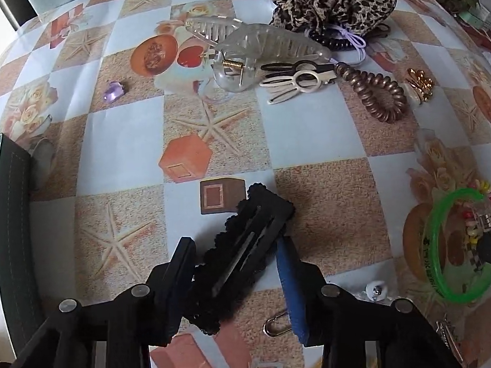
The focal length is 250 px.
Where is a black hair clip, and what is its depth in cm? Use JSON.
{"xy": [242, 258], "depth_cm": 11.7}
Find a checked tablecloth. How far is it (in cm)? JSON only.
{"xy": [314, 129], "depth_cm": 15.0}
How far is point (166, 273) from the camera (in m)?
0.09
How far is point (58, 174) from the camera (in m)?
0.14
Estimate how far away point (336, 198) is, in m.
0.13
